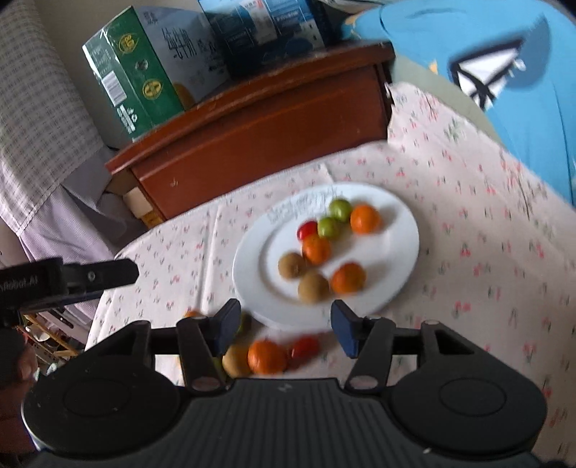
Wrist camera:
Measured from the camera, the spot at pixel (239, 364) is 20.8 cm away.
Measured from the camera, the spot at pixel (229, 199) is 44.4 cm away.
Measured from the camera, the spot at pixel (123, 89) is 30.0 cm away.
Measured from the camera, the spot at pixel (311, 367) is 20.4 cm away.
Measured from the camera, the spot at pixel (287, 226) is 33.7 cm away.
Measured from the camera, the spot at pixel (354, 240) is 28.2 cm away.
